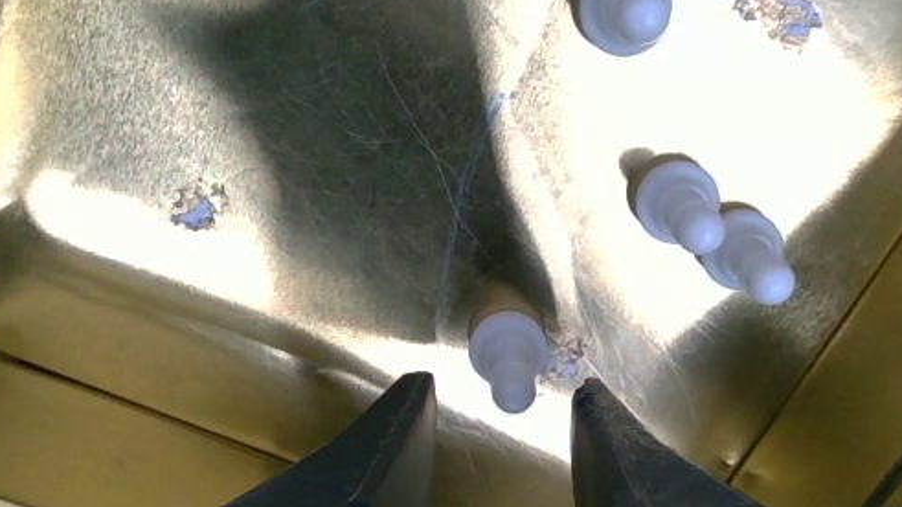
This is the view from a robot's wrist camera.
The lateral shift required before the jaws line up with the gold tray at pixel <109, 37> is 67 mm to the left.
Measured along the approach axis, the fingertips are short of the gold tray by 41 mm.
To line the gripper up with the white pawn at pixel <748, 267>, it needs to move 45 mm to the right.
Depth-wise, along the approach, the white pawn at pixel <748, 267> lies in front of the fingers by 13 mm.
